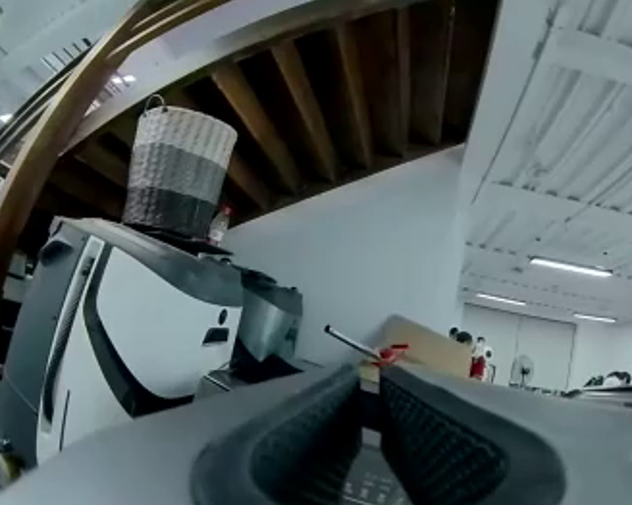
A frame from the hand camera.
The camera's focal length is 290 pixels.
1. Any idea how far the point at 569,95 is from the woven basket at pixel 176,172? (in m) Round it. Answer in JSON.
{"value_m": 2.22}
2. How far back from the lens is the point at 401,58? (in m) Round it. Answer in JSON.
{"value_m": 1.21}
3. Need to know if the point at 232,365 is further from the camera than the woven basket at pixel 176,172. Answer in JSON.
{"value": false}
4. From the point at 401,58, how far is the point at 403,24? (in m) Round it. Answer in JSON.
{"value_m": 0.19}
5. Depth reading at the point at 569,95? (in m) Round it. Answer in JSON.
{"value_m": 1.26}
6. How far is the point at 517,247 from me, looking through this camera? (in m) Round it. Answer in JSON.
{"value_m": 3.65}
